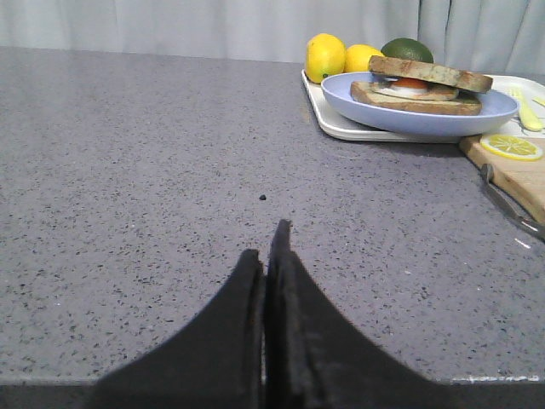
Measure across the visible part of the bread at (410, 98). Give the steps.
True span ≈ 15.7 cm
Opposite edges: (350, 92), (481, 106)
Span in the image = √((481 − 350)² + (106 − 92)²) = 132 px
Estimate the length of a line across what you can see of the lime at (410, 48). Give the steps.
True span ≈ 6.9 cm
Opposite edges: (384, 45), (430, 52)
Span in the image = √((430 − 384)² + (52 − 45)²) = 47 px
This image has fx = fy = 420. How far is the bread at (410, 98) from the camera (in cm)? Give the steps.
Depth = focal length × true span ÷ span in the image = 420 × 15.7 ÷ 132 = 50.0 cm
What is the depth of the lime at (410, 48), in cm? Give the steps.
Depth = focal length × true span ÷ span in the image = 420 × 6.9 ÷ 47 = 61.7 cm
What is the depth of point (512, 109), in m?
0.467
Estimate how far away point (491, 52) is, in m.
0.772
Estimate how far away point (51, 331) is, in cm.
21.8
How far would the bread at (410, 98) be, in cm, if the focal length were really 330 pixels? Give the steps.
Depth = focal length × true span ÷ span in the image = 330 × 15.7 ÷ 132 = 39.2 cm
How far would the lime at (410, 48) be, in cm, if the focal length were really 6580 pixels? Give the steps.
Depth = focal length × true span ÷ span in the image = 6580 × 6.9 ÷ 47 = 966.0 cm
